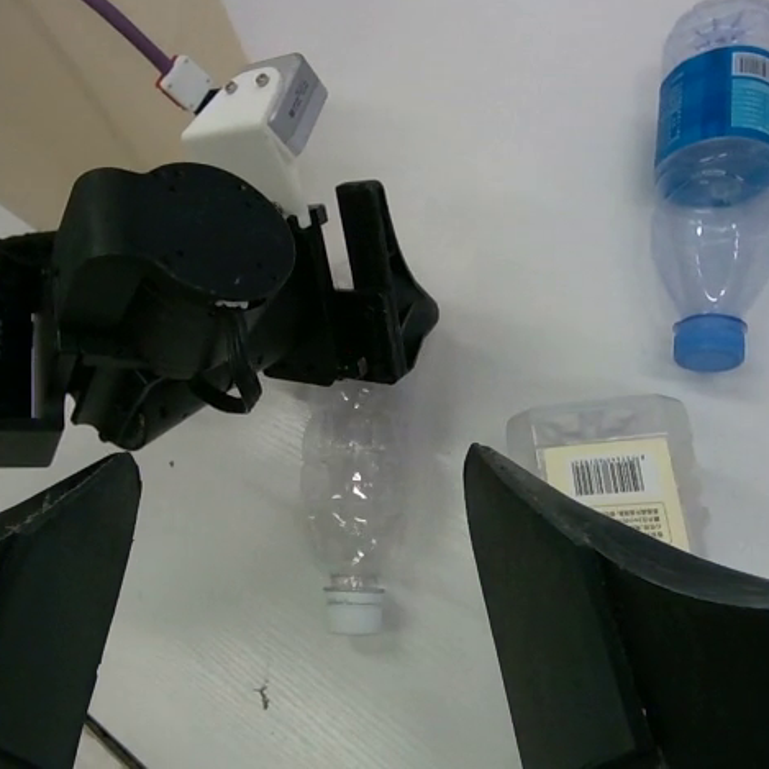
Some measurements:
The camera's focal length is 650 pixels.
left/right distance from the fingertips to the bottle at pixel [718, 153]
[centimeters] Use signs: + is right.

+21.5

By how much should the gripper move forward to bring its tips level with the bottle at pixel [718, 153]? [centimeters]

22.6

